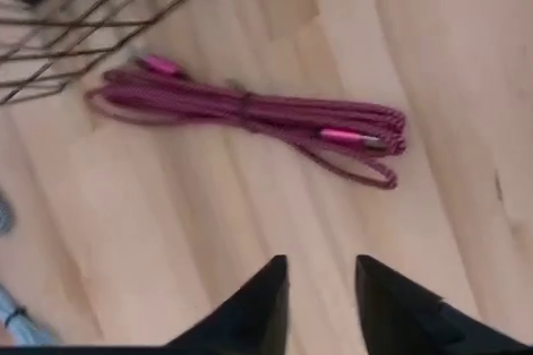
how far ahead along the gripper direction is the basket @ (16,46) 6.8 in.
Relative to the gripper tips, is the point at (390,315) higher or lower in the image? Lower.
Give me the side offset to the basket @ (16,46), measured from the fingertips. Left by 7.7 in.
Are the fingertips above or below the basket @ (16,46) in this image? Below.
